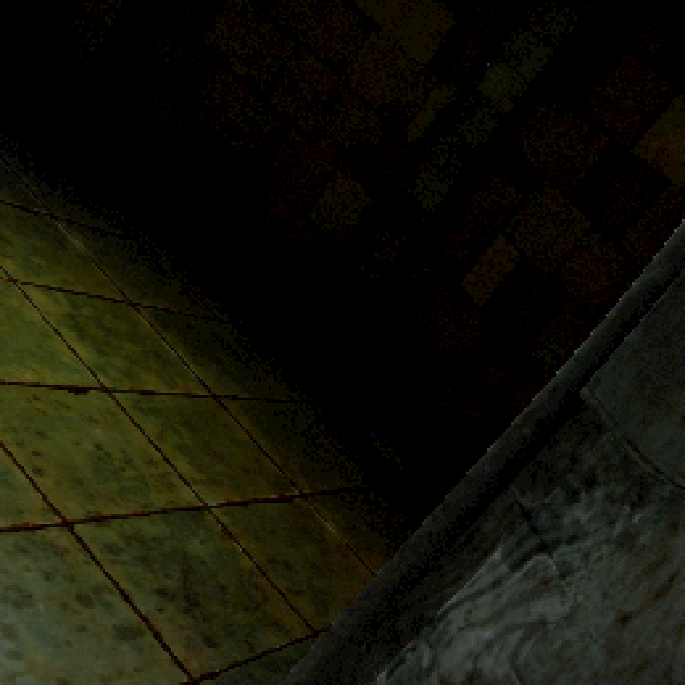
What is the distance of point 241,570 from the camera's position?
5.23 meters

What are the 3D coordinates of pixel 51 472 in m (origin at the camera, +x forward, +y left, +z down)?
(4.96, 1.59, 0.76)

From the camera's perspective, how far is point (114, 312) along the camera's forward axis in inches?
285

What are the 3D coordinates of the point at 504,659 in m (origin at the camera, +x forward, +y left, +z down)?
(1.05, -0.21, 0.42)

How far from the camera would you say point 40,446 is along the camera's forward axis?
5115 mm

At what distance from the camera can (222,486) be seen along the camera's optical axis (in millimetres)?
5960

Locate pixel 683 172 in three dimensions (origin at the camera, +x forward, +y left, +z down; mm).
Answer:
(7127, -2865, -1399)

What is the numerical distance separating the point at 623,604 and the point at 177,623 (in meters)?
3.91

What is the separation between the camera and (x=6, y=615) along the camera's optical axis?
3.88 meters

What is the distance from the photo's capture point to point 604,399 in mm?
969

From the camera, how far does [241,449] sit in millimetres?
6591

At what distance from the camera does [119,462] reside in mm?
5458

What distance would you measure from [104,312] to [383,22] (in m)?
4.12

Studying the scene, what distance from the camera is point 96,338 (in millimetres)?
6655
